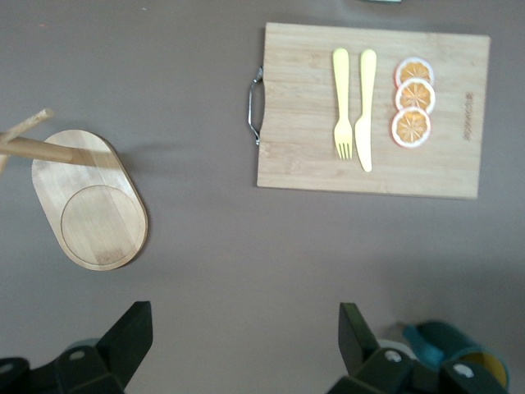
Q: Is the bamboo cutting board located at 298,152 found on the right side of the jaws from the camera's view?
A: Yes
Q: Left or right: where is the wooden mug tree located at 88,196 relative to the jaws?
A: Left
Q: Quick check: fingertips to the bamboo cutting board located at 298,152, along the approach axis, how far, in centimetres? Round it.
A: 31 centimetres
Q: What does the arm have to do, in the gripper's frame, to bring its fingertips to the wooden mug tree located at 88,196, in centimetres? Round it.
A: Left by 25 centimetres, then up by 4 centimetres, then forward by 31 centimetres
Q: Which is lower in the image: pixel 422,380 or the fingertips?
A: Pixel 422,380
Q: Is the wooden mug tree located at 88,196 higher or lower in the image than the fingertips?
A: Higher
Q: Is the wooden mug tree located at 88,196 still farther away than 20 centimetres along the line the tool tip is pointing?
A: Yes
